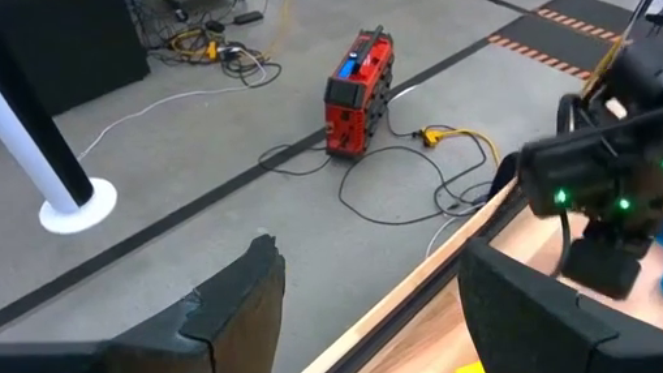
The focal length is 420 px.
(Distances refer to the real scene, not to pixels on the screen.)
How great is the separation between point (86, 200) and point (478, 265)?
194.8 centimetres

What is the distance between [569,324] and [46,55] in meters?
2.46

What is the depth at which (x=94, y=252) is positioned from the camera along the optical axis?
62.92 inches

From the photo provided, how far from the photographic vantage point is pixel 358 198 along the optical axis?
175.5 centimetres

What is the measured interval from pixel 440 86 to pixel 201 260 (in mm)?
1540

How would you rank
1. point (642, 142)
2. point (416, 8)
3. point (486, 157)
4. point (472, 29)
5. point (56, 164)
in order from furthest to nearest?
point (416, 8) > point (472, 29) > point (486, 157) > point (56, 164) > point (642, 142)

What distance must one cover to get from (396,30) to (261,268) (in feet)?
9.44

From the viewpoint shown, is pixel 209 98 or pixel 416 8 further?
pixel 416 8

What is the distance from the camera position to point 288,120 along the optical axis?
2110 mm

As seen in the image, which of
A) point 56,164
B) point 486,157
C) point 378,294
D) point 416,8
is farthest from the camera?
point 416,8

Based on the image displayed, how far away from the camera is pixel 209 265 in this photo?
155.2 cm

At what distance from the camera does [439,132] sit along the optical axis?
2.03 metres

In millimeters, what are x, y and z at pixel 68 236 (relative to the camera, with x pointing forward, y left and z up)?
(1654, 1034, -197)

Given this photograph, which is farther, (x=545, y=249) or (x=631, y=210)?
(x=545, y=249)

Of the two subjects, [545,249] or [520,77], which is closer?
[545,249]

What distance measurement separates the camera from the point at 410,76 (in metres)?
2.38

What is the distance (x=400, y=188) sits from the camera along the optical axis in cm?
179.1

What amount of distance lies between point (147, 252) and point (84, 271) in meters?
0.23

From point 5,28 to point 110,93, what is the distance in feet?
1.82

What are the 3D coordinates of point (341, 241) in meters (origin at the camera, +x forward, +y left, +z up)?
(1.613, -0.039, -0.210)

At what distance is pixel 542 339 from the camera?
0.07 m

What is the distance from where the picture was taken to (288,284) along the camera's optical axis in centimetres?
149.0

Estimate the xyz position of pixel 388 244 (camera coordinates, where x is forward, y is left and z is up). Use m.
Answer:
(1.598, -0.216, -0.219)
